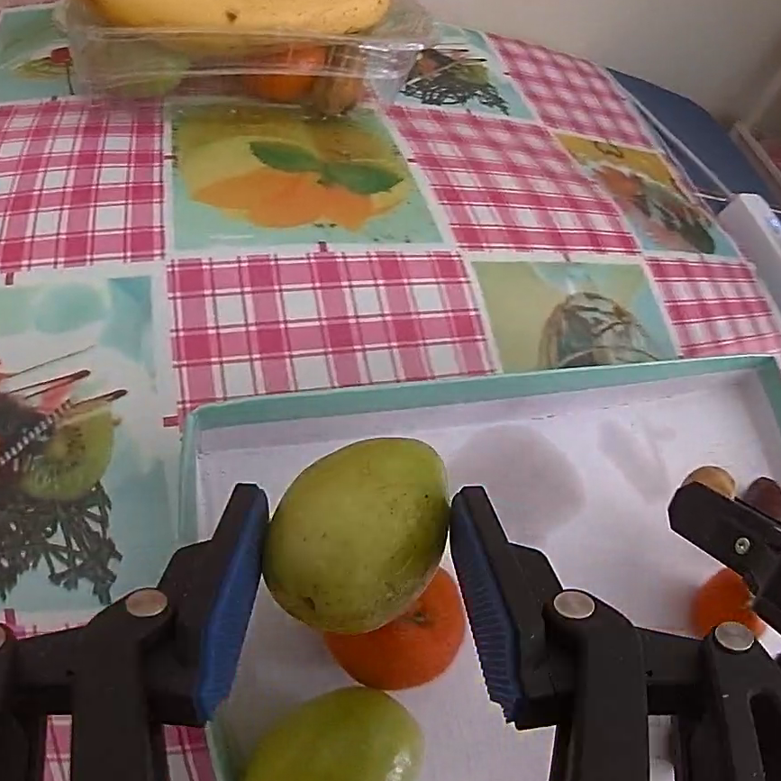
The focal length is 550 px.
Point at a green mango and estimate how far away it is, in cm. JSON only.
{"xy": [357, 533], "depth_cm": 10.2}
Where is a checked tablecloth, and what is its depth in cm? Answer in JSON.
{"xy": [36, 187], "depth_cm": 19.8}
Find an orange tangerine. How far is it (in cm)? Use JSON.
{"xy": [403, 647], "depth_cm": 12.5}
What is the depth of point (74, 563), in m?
0.142
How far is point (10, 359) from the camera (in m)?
0.165
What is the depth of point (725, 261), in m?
0.304
